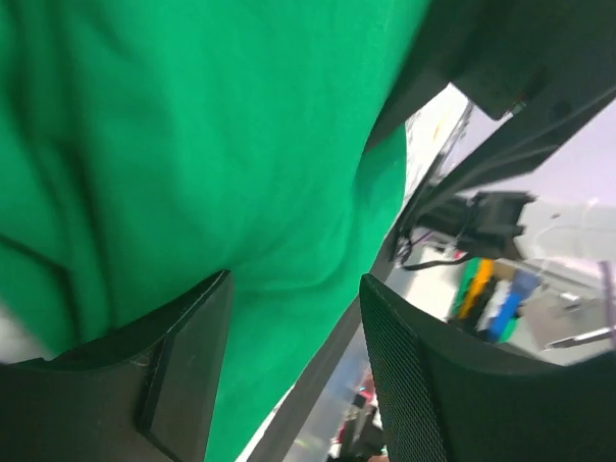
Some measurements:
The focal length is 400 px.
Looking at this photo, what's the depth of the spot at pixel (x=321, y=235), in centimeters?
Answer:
roughly 17.9 cm
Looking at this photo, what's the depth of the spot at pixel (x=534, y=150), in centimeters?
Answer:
roughly 21.1 cm
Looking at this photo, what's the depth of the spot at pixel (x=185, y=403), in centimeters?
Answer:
roughly 9.3 cm
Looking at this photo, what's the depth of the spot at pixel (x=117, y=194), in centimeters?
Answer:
roughly 9.1 cm
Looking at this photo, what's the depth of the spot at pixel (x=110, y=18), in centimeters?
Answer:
roughly 7.4 cm
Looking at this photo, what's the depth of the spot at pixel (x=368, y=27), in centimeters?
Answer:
roughly 14.6 cm
